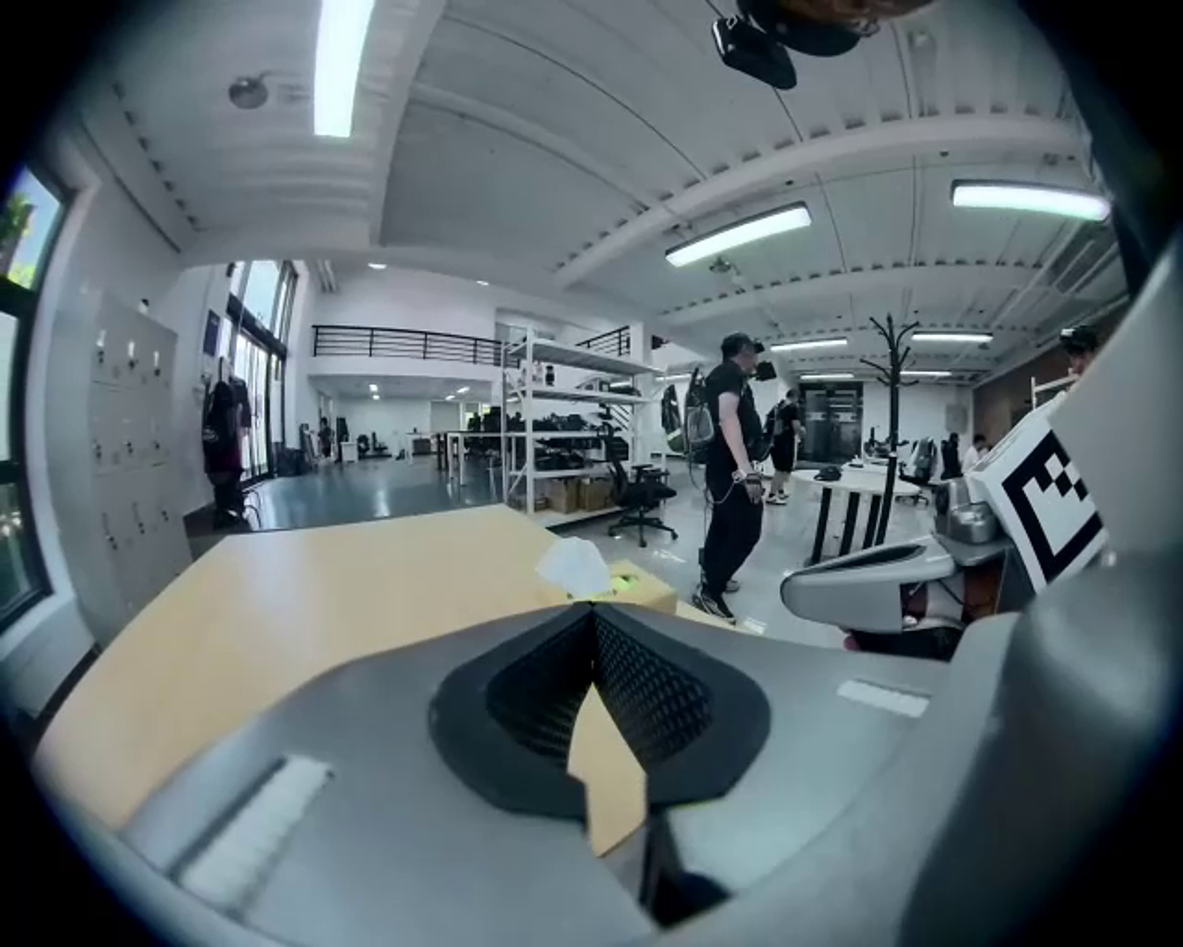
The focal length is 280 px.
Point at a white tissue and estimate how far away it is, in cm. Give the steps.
Position in the image: (573, 563)
Opposite edges: (550, 549), (609, 587)
Apparent size = √((609 - 550)² + (587 - 549)²) = 70 px
Actual size ≈ 9.5 cm
Distance from the camera = focal length × actual size / apparent size = 280 × 9.5 / 70 = 38.0 cm
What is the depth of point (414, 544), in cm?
63.8
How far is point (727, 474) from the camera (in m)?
1.279
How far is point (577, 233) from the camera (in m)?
2.111
